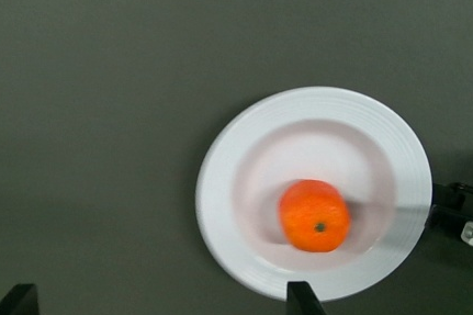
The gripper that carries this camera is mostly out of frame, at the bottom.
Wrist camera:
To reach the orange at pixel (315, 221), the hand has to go right.
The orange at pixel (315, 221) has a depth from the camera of 34.8 centimeters.
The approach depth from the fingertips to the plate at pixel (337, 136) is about 23.9 centimeters.
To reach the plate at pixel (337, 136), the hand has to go right.
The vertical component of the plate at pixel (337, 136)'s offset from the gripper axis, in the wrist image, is 5.3 centimeters up.
